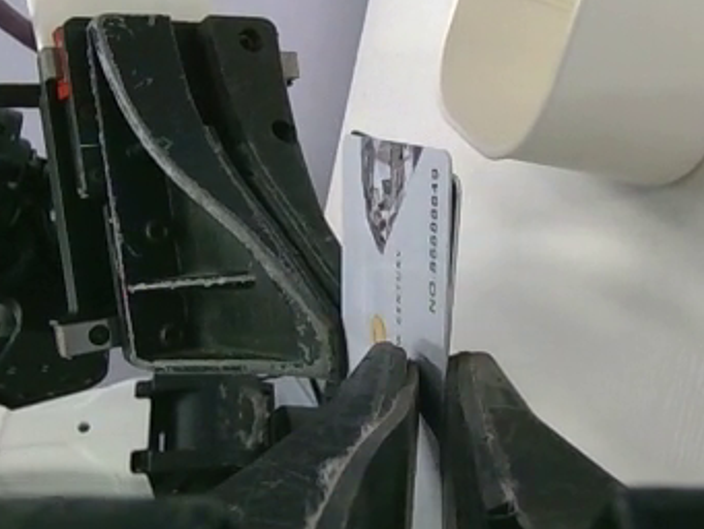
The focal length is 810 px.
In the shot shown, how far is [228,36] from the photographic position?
24.7 cm

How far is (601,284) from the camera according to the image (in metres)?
0.342

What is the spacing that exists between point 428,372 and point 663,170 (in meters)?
0.195

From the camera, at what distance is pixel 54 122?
24.4cm

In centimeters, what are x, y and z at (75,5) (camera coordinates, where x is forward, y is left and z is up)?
(25.1, 8.2, 7.7)

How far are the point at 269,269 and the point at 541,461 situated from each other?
0.119m

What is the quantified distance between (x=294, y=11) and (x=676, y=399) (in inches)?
23.10

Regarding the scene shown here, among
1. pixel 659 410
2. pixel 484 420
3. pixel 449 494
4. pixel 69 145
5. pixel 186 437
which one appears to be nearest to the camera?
pixel 484 420

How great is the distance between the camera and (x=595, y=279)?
347 millimetres

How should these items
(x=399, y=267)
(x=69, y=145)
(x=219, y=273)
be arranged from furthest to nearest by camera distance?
(x=69, y=145) → (x=219, y=273) → (x=399, y=267)

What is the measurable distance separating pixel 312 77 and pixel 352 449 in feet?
2.387

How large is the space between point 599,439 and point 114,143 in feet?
0.723

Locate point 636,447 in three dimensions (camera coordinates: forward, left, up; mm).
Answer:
(306, -111, -71)

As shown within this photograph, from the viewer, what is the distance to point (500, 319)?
0.419 meters

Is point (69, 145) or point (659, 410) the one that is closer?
point (69, 145)

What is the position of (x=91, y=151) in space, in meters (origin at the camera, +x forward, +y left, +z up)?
(0.238, 0.073, 0.032)

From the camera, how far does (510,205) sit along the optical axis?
1.399 ft

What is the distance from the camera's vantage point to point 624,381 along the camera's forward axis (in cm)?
31.9

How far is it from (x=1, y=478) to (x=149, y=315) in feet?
0.945

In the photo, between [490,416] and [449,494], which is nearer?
[490,416]

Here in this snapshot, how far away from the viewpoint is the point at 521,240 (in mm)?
412

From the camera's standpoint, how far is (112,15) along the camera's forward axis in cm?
23.3

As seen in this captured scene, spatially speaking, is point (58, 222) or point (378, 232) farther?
point (58, 222)
